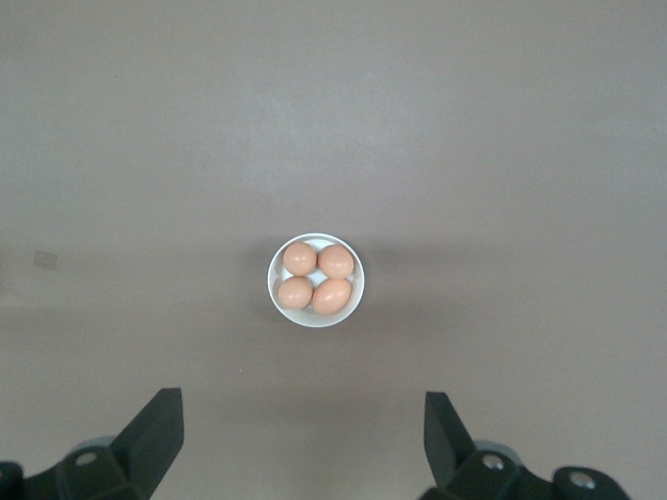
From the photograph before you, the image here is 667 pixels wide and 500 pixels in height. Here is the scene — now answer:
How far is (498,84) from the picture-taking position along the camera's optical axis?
510 millimetres

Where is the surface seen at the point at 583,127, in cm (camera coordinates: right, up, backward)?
(31.6, 15.6, -51.8)

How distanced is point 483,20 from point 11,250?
2.228 ft

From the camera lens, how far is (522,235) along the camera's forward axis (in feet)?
1.780

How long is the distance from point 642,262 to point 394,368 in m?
0.363

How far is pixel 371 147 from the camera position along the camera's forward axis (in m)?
0.525

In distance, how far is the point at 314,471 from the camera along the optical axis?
60.5cm

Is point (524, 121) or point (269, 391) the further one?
point (269, 391)

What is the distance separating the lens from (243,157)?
1.735 ft

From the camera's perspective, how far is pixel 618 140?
52.0 centimetres

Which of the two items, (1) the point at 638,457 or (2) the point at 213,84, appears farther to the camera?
(1) the point at 638,457

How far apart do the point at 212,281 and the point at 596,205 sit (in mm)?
517

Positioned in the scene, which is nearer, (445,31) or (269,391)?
(445,31)

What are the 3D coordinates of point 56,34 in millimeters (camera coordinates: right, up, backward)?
(-341, 265, -505)

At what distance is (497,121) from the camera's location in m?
0.518

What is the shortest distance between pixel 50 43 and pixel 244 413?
0.544m

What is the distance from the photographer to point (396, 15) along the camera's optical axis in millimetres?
498

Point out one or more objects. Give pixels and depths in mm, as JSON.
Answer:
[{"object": "bowl", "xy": [316, 322], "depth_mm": 522}]
